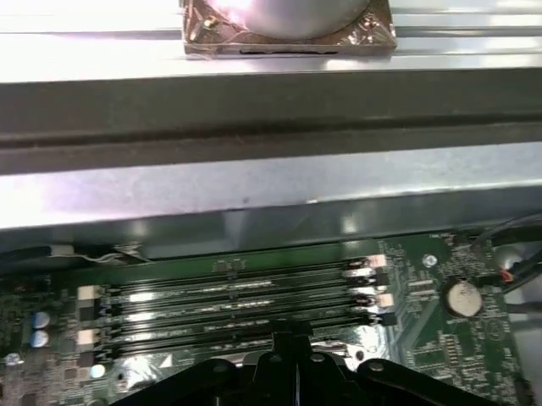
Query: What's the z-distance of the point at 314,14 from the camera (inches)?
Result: 9.1 inches
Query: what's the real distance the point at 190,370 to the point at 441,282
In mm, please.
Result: 161 millimeters
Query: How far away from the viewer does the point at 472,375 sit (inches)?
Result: 7.5 inches
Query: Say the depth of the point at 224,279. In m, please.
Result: 0.186 meters
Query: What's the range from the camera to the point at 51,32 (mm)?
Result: 229 millimeters
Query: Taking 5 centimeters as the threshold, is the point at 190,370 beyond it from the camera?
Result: Yes
